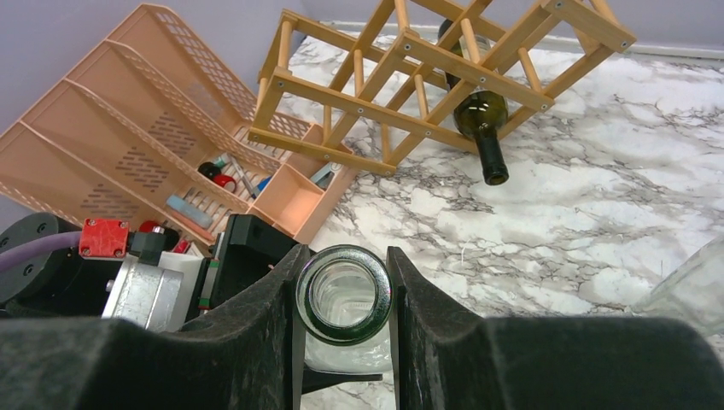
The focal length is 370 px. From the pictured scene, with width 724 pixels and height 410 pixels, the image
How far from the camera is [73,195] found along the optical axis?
0.569 meters

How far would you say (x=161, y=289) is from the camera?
170 mm

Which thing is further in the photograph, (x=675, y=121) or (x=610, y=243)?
(x=675, y=121)

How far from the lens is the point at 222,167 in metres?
0.718

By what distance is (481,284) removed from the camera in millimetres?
476

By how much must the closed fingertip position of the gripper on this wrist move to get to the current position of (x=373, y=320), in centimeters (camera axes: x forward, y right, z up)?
(-3.8, 0.8, -1.5)

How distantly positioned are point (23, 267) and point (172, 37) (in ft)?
1.698

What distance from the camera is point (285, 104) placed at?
77.0cm

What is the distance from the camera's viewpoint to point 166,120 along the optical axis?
2.112ft

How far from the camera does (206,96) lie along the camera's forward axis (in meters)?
0.679

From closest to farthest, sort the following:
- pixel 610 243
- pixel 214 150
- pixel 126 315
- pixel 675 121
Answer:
pixel 126 315, pixel 610 243, pixel 675 121, pixel 214 150

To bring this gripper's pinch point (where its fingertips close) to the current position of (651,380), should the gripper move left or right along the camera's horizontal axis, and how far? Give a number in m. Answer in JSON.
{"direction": "right", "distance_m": 0.029}

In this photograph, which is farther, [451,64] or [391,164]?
[391,164]

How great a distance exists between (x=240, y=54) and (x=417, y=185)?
1.640 ft

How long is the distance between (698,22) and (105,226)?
29.48 inches

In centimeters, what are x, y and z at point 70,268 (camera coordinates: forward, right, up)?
(20.7, -16.6, -3.5)

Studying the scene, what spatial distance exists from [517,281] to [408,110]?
0.349 metres

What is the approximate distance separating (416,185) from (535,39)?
0.264m

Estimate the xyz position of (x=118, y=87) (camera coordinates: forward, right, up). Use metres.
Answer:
(0.569, -0.382, 0.186)

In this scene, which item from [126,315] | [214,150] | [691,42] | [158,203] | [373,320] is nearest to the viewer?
[373,320]

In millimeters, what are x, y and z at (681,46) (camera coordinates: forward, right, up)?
(557, 483, 244)

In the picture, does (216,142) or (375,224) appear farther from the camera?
(216,142)

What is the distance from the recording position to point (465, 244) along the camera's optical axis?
1.667 ft

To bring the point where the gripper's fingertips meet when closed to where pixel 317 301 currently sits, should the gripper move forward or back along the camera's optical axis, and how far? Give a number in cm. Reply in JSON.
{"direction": "back", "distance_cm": 3.5}

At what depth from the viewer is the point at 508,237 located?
49.6 centimetres

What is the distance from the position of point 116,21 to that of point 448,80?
1.734 ft

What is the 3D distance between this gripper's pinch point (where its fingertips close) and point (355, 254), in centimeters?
3.2
